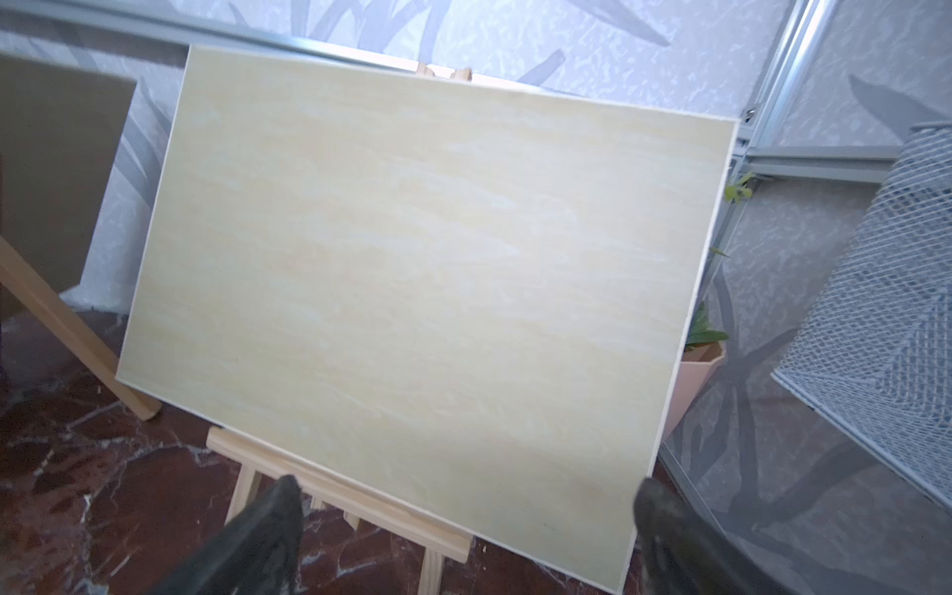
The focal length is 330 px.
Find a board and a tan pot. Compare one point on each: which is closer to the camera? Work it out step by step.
Board: at (424, 257), depth ≈ 25.0 cm
Tan pot: at (692, 370), depth ≈ 30.4 cm
Depths: 25.0 < 30.4
Closer to the camera: board
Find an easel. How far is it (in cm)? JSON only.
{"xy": [444, 542], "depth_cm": 22.7}
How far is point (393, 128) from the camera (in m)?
0.259
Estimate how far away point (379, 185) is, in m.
0.260
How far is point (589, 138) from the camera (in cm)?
23.0
